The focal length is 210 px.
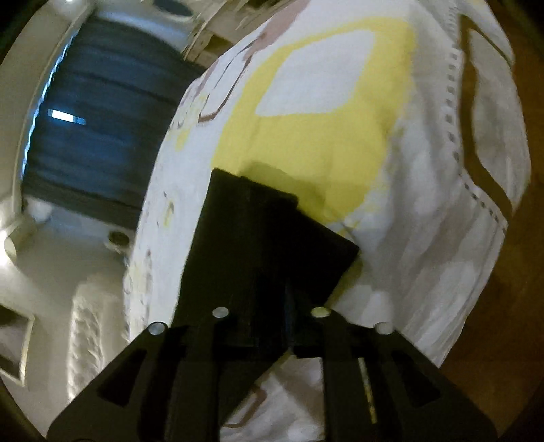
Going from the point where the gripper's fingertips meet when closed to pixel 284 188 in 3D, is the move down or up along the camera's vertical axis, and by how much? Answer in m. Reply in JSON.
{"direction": "up", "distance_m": 0.061}

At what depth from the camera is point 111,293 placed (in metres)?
1.448

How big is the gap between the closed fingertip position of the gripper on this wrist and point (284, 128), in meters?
0.121

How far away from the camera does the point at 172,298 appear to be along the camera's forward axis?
29.8 cm

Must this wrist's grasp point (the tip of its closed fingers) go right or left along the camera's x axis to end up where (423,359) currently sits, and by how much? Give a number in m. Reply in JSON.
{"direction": "right", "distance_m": 0.050}

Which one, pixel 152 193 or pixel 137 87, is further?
pixel 137 87

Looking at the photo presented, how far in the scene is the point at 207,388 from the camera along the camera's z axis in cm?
4.2

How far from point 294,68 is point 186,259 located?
0.258m

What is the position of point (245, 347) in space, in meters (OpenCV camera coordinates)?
(-0.010, 0.044, 0.065)

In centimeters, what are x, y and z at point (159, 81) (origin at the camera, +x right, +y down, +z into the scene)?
(-162.2, -203.6, 215.0)

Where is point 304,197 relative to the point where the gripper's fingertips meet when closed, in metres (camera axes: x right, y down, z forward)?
(0.020, -0.053, 0.007)

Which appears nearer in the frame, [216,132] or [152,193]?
[216,132]

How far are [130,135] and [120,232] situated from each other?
1455mm

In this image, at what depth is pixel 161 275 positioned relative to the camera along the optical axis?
1.278ft

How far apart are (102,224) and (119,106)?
1833 mm

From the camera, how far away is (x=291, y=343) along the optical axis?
66 mm

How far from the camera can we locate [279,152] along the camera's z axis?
0.523ft

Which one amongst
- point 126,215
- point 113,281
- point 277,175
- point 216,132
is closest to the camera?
point 277,175

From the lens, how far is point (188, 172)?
1.225ft

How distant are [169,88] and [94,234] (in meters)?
2.562

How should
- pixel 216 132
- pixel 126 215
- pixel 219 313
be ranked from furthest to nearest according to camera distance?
pixel 126 215 > pixel 216 132 > pixel 219 313

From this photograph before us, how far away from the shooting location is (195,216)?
27.8cm

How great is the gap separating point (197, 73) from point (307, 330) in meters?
3.423

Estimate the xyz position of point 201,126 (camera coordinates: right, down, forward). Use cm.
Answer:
(-15.8, -21.4, 40.6)

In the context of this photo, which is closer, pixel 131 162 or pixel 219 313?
pixel 219 313

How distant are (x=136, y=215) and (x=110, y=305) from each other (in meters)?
1.836

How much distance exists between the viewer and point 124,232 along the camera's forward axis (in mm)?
2639
